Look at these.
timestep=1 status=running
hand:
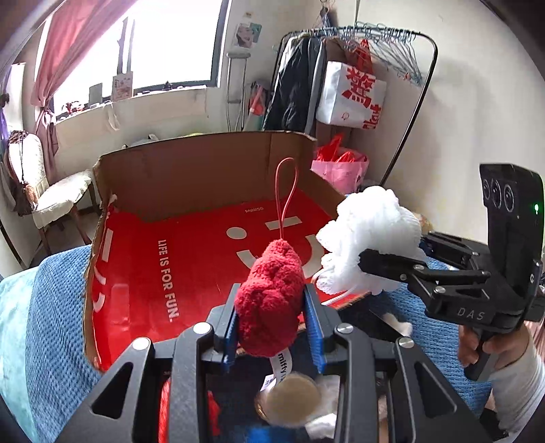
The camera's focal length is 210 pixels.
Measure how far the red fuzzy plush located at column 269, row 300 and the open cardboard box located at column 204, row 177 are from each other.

Around 264 millimetres, point to point.

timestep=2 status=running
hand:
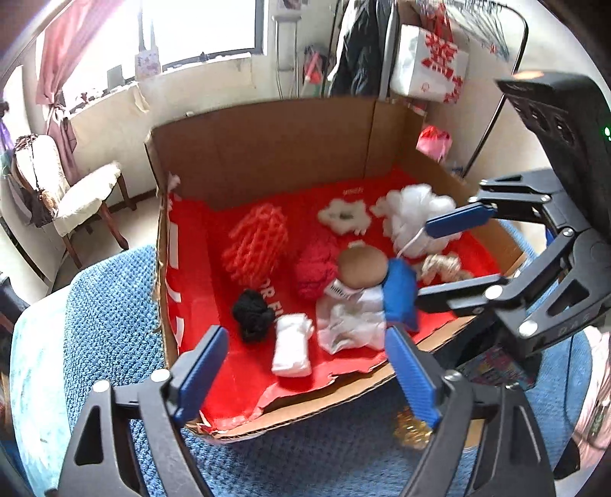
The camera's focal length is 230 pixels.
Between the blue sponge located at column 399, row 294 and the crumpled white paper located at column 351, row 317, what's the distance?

Around 50 millimetres, point to point.

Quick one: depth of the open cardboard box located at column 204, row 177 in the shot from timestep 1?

Its depth is about 302 millimetres.

